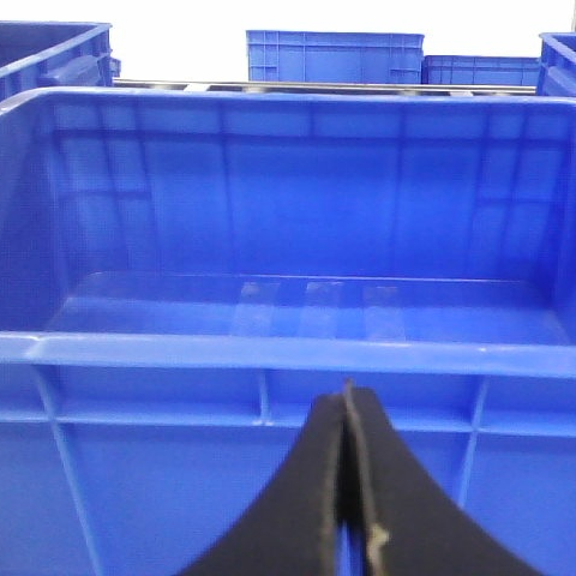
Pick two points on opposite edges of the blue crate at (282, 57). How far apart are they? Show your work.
Physical span ≈ 42.1 cm
Edge pixels: (248, 55), (421, 59)
Span in the image = sqrt((421 - 248)^2 + (59 - 55)^2) = 173 px
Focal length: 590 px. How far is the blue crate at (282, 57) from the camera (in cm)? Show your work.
Depth = focal length * physical span / span in the image = 590 * 42.1 / 173 = 143.6 cm
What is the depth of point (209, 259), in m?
0.512
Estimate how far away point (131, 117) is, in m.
0.451
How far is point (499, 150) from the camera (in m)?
0.463
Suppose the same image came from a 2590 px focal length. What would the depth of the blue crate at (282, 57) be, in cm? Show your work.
Depth = focal length * physical span / span in the image = 2590 * 42.1 / 173 = 630.3 cm
